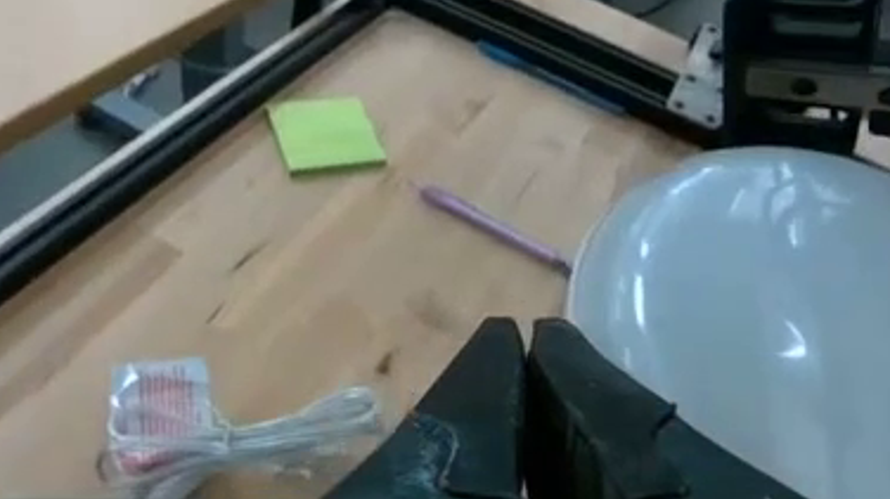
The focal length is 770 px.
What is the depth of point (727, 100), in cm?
20.7
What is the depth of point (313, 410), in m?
0.430
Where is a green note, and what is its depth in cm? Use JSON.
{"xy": [323, 128], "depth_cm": 59.2}
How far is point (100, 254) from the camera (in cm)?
47.5
